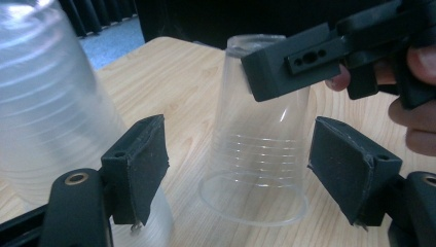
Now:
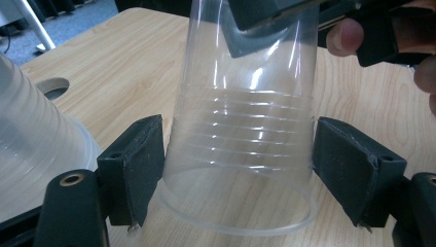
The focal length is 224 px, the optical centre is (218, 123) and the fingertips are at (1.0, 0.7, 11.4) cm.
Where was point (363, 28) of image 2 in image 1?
[349, 72]
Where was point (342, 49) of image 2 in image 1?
[336, 85]
